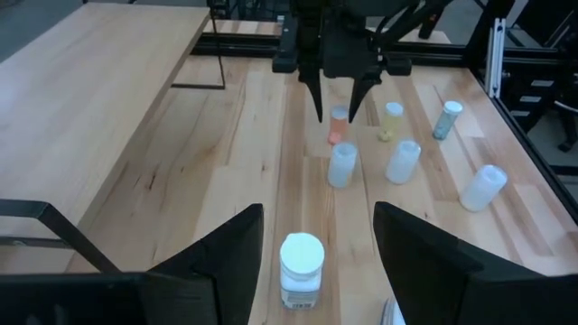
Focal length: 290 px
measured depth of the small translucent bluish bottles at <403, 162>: 39 cm
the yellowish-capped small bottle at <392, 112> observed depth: 44 cm
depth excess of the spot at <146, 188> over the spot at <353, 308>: 10 cm
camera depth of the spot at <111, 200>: 39 cm
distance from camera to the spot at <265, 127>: 50 cm
